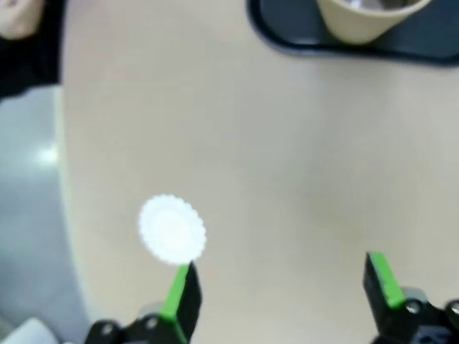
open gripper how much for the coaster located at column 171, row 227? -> Close to 10.3cm.
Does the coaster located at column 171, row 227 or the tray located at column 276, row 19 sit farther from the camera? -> the coaster
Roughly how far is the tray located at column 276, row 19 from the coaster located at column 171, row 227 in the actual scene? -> 29.0cm
